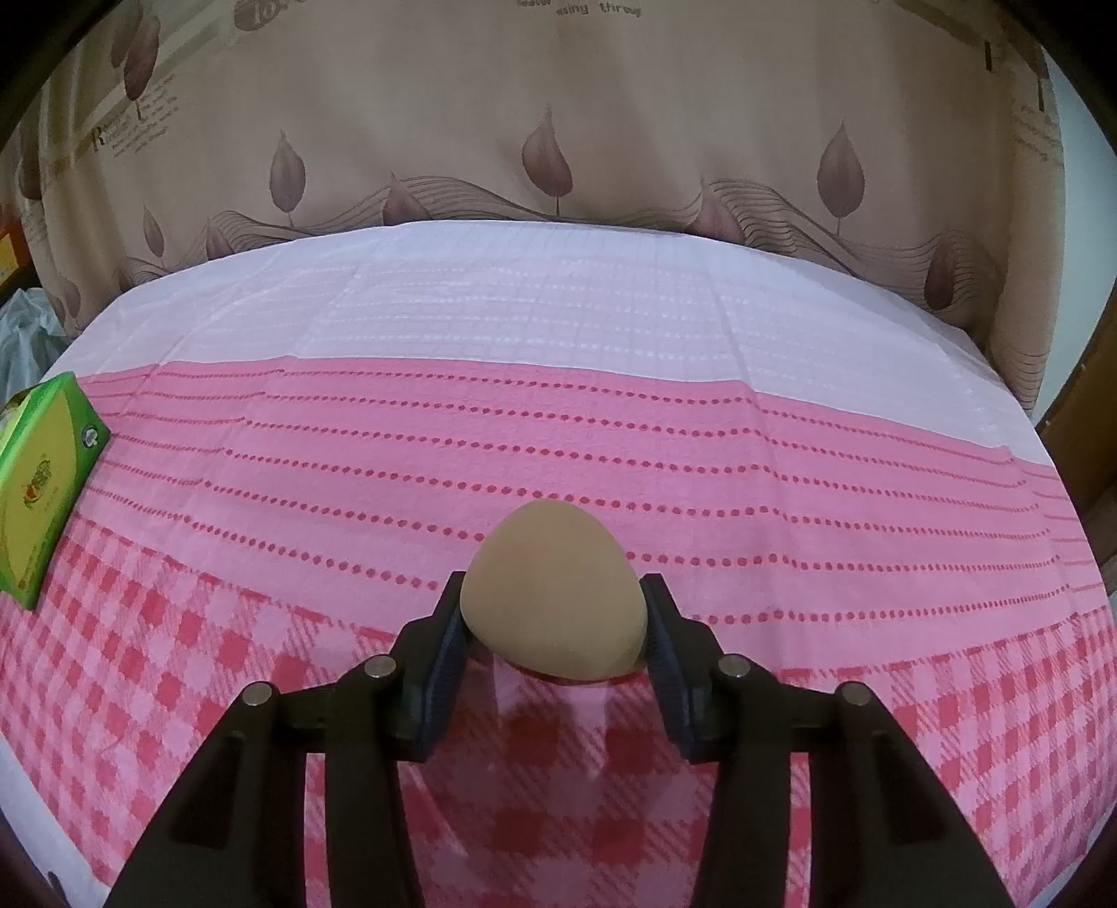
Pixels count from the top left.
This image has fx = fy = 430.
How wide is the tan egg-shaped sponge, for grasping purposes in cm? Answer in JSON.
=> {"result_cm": 4.1}
